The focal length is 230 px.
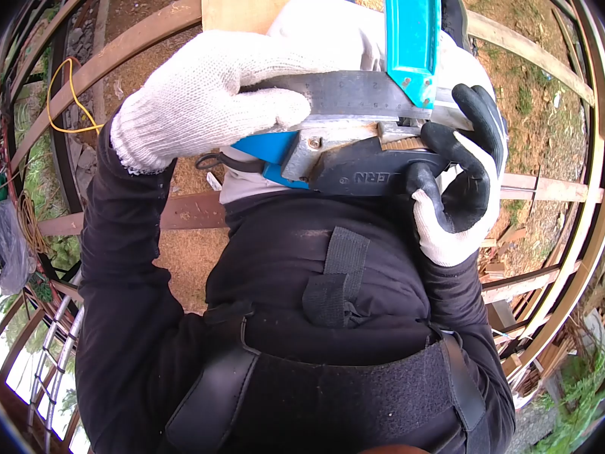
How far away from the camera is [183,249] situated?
5.906ft

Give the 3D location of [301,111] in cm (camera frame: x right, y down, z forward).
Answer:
(-0.1, -8.5, 15.7)

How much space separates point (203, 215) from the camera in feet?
1.75

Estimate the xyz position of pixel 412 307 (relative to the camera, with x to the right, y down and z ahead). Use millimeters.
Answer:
(118, 87, 219)

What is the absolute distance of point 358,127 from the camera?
0.17m

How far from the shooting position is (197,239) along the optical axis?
5.595 ft

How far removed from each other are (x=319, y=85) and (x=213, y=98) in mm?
80

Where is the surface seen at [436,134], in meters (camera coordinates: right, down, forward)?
(0.091, -0.063, 0.131)

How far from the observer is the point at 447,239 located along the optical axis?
15.7 centimetres

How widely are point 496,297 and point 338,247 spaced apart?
3.607ft

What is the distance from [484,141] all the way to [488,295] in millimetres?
1032

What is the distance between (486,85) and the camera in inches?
8.22

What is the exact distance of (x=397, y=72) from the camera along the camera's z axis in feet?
0.41

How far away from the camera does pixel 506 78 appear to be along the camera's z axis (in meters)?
0.89

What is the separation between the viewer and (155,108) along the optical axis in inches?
4.09
